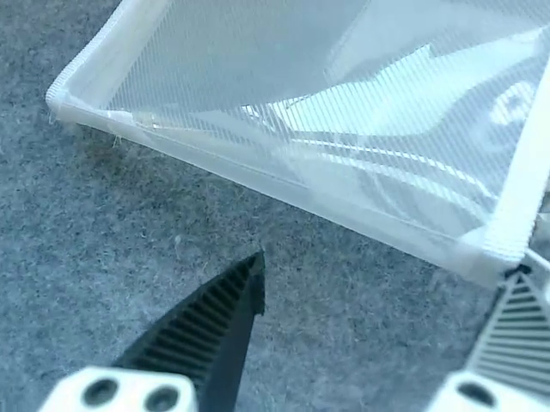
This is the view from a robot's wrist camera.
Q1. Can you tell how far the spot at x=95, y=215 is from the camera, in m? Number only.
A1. 0.220

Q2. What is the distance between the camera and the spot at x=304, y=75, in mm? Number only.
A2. 203

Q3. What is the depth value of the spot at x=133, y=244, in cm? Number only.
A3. 21.5

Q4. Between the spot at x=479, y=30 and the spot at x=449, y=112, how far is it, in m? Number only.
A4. 0.053

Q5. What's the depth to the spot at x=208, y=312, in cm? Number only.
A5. 10.5

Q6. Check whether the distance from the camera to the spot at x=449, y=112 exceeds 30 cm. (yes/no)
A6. No.

